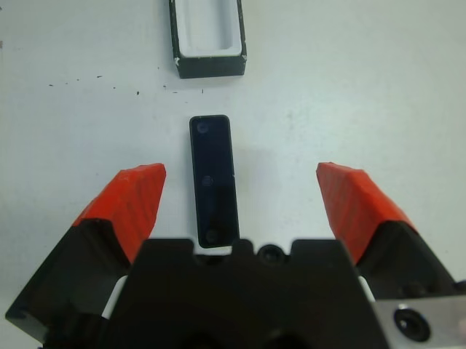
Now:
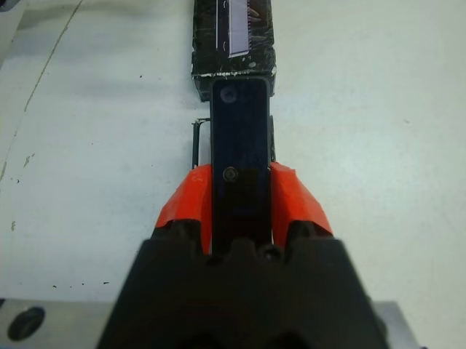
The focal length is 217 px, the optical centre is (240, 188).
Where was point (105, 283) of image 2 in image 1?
[99, 77]
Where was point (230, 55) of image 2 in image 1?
out of view
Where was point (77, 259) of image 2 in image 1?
[69, 61]
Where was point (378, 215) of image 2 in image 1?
[320, 13]
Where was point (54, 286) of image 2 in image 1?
[51, 86]
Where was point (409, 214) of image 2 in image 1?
[342, 12]
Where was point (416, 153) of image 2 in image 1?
out of view
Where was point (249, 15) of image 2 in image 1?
out of view
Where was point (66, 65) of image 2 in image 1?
out of view
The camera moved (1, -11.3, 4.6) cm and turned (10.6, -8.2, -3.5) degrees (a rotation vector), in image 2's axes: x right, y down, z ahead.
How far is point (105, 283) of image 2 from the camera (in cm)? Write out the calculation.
Match in image 1: (99, 77)
Lens distortion: small
Corrected for the turn = (99, 77) rotated by (-10.6, 8.2, 3.5) degrees = (152, 123)
Disparity in y = 123 - 283 = -160 px
Pixels from centre = 123 - 188 = -65 px
Depth = (focal length × move down - pixels from centre × move ahead) / disparity = (217 × (-11.3) - (-65) × 4.6) / (-160) = (-2452.1 - (-299)) / (-160) = -2153.1 / (-160) = 13.5 cm
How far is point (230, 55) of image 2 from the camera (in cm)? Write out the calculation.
Match in image 1: out of view, so can't triangulate
Depth ≈ 13.4 cm
